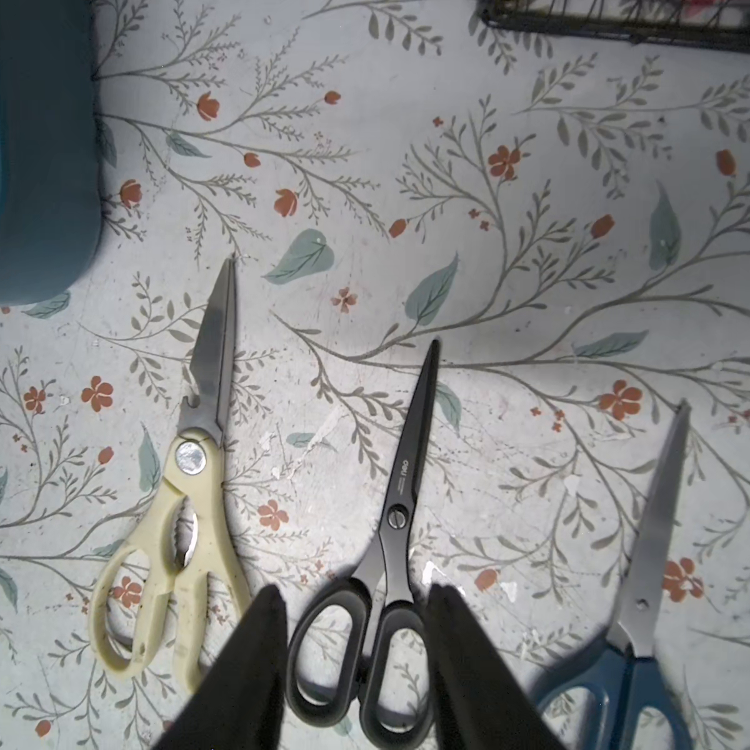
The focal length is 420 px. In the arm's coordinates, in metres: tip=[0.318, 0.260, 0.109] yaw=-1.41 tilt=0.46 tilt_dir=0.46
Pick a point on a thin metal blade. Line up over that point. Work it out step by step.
Thin metal blade: pixel (207, 415)
Going straight down, the gripper lands at: (393, 482)
Gap right in the picture ≈ -0.088 m
Gap up in the picture ≈ 0.026 m
Picture right, in the arm's axes = (cos(yaw), sin(yaw)) = (cos(-1.41), sin(-1.41)) = (0.160, -0.987)
Picture up, in the arm's axes = (-sin(yaw), cos(yaw)) = (0.987, 0.160)
Move = gap right × picture right + gap up × picture up = -0.088 × (0.160, -0.987) + 0.026 × (0.987, 0.160) = (0.012, 0.091) m
New position = tip + move = (0.318, 0.260) + (0.012, 0.091) = (0.330, 0.351) m
Length of the move = √(0.012² + 0.091²) = 0.092 m
Lined up before moving (within 0.02 m)? 0.092 ≥ 0.02, so no
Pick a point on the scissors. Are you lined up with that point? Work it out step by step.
Scissors: pixel (194, 459)
Going straight down, the gripper lands at: (393, 482)
Gap right in the picture ≈ -0.091 m
Gap up in the picture ≈ 0.008 m
Picture right, in the arm's axes = (cos(yaw), sin(yaw)) = (cos(-1.41), sin(-1.41)) = (0.160, -0.987)
Picture up, in the arm's axes = (-sin(yaw), cos(yaw)) = (0.987, 0.160)
Move = gap right × picture right + gap up × picture up = -0.091 × (0.160, -0.987) + 0.008 × (0.987, 0.160) = (-0.007, 0.091) m
New position = tip + move = (0.318, 0.260) + (-0.007, 0.091) = (0.311, 0.351) m
Length of the move = √((-0.007)² + 0.091²) = 0.091 m
Lined up (within 0.02 m)? 0.091 ≥ 0.02, so no
